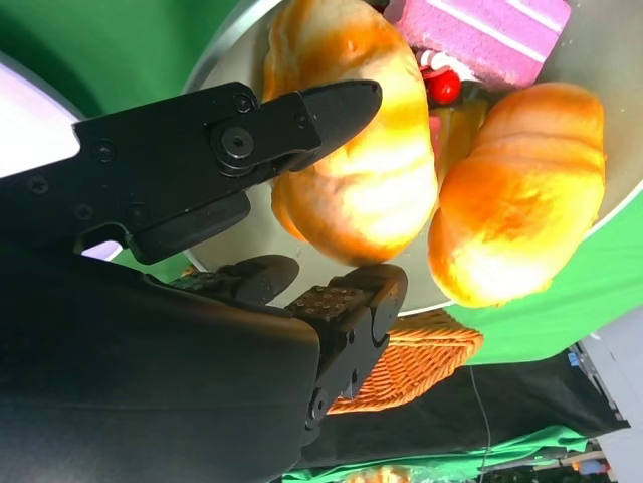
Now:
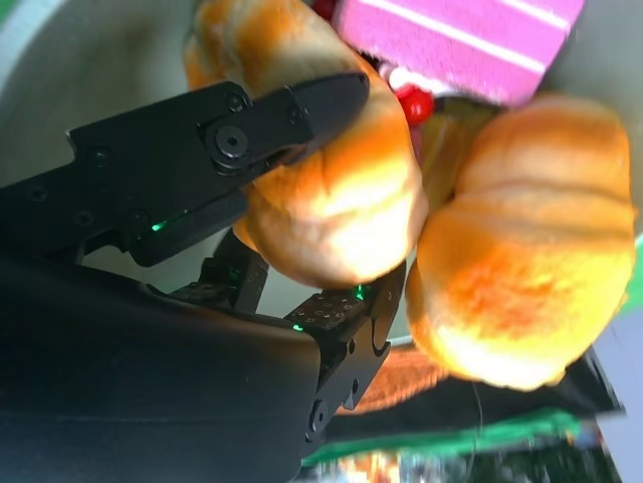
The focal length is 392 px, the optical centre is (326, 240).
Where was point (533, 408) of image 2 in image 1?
[539, 427]
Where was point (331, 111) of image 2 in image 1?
moved
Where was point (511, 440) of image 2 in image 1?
[520, 460]
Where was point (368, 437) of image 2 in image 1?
[379, 455]
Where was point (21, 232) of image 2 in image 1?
on the gripper
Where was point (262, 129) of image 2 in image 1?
moved
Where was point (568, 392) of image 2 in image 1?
[572, 408]
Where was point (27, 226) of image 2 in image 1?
on the gripper
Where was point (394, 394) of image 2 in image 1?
[414, 391]
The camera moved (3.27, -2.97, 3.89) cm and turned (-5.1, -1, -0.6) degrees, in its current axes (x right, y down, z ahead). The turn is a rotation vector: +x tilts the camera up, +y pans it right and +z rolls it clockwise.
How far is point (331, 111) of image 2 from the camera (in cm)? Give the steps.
Same point in image 1: it moved, so can't triangulate
Depth ≈ 9.4 cm
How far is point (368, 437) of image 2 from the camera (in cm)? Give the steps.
Same point in image 1: (379, 455)
Lens distortion: small
With the camera's turn undone = (379, 455) rotated by (5.1, 1, 0.6) degrees = (382, 413)
Disparity in y = 413 - 437 = -24 px
Pixels from centre = 413 - 240 = 173 px
Depth = (focal length · move down - pixels from centre · move ahead) / disparity = (392 · (-2.97) - 173 · 3.89) / (-24) = (-1164.24 - 672.97) / (-24) = -1837.21 / (-24) = 76.6 cm
